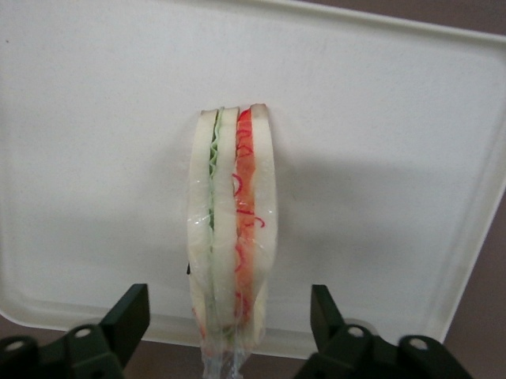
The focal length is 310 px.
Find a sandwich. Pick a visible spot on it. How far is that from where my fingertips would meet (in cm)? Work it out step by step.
Where the fingertips would meet: at (232, 291), depth ≈ 16.3 cm
Sandwich: at (232, 236), depth ≈ 15.5 cm
Forward = object depth - fingertip depth = 15.5 - 16.3 = -0.8 cm
Right of the fingertips ≈ 0.0 cm
Down from the fingertips ≈ -3.1 cm
Total distance = sqrt(forward^2 + right^2 + down^2) = sqrt((-0.8)^2 + 0.0^2 + (-3.1)^2) = 3.2 cm
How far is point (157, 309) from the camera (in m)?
0.261
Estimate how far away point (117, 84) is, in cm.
20.8
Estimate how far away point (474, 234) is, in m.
0.238
